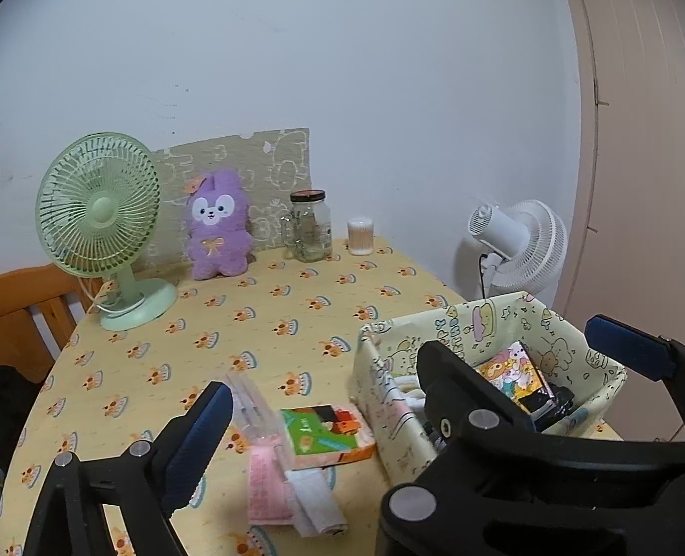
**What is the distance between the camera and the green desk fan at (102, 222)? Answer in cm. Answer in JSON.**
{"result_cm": 33.0}

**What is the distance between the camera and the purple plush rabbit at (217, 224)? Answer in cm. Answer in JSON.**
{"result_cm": 56.9}

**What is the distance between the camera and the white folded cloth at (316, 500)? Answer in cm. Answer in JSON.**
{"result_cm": 18.5}

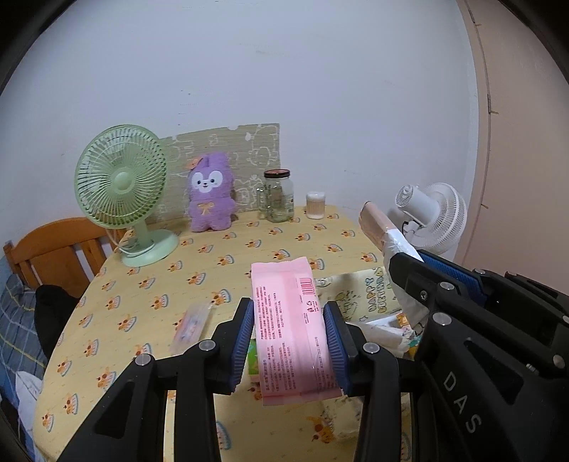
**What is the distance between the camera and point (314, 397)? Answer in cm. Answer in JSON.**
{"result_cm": 8.8}

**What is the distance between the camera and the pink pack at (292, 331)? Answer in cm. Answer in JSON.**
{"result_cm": 11.1}

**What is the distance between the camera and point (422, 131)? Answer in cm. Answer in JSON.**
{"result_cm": 69.5}

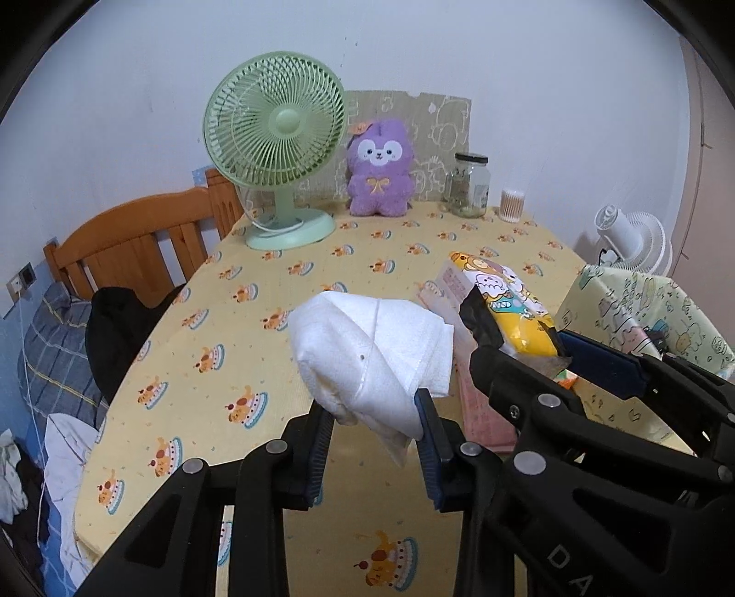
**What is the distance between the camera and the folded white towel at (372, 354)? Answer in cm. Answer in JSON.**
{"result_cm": 10.6}

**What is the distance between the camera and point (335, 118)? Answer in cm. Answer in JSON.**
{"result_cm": 35.1}

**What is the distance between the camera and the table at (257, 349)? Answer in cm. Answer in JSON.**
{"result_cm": 27.4}

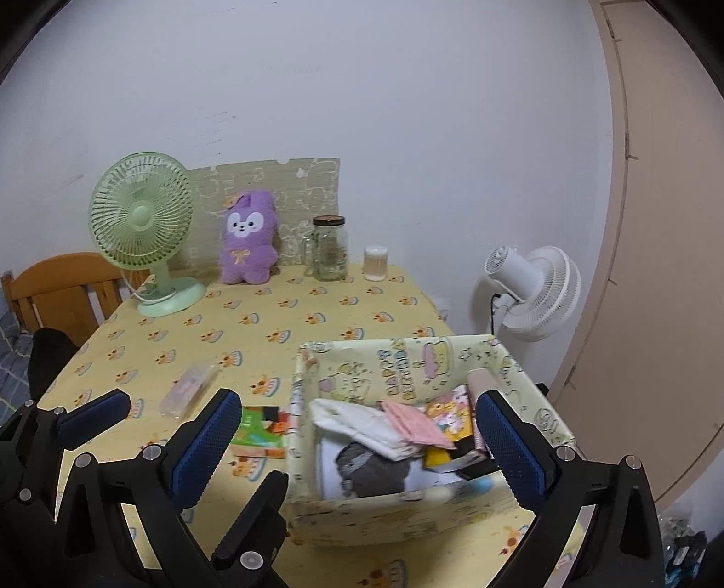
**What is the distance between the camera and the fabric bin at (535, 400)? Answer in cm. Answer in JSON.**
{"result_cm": 19.2}

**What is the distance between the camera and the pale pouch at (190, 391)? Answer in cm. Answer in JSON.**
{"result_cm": 28.3}

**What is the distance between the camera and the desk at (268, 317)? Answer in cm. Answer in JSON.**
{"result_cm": 49.2}

